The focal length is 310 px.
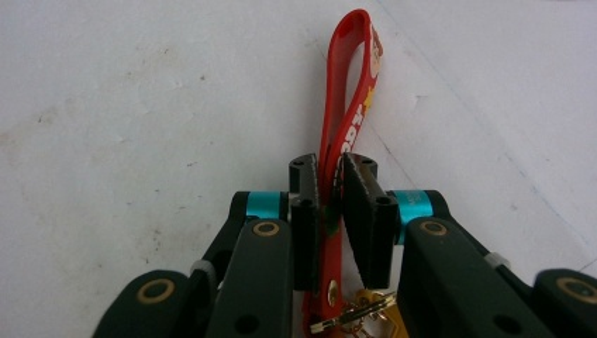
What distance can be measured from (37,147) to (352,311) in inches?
5.01

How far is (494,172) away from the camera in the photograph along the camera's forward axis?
11.1 cm

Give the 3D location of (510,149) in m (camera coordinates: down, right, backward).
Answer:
(-0.007, 0.079, -0.113)

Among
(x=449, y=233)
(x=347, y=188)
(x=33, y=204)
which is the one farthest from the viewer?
(x=33, y=204)

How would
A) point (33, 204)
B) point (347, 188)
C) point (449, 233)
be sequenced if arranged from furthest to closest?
point (33, 204) > point (347, 188) > point (449, 233)

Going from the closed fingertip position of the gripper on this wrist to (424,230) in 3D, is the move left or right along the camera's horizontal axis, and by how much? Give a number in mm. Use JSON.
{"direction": "right", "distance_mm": 19}

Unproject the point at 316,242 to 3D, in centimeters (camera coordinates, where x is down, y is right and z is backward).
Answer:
(1.8, 0.4, -7.5)

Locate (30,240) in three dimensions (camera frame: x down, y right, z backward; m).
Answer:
(0.025, -0.094, -0.107)

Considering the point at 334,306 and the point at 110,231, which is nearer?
the point at 334,306

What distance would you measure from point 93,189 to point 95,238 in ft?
0.059

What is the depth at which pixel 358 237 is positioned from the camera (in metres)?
0.080

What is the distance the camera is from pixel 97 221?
0.108 m

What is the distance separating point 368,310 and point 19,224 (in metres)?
0.123

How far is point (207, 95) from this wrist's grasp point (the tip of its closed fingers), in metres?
0.057

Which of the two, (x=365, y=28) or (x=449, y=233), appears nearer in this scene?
(x=449, y=233)

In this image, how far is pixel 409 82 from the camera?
0.392 ft

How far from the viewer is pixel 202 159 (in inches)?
4.44

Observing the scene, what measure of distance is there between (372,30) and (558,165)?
0.085m

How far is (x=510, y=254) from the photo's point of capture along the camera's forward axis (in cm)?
10.4

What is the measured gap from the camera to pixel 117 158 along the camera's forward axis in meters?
0.113

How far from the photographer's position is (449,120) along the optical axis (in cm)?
11.6

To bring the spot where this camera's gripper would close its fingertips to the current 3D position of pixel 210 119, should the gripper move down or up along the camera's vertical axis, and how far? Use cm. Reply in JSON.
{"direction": "up", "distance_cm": 2.5}

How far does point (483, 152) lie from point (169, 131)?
0.386ft

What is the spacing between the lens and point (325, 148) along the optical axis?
0.095m

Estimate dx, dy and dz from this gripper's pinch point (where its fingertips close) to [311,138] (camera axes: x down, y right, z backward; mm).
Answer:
(-18, -4, -1)

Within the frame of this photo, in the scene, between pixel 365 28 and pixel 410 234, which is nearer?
pixel 410 234
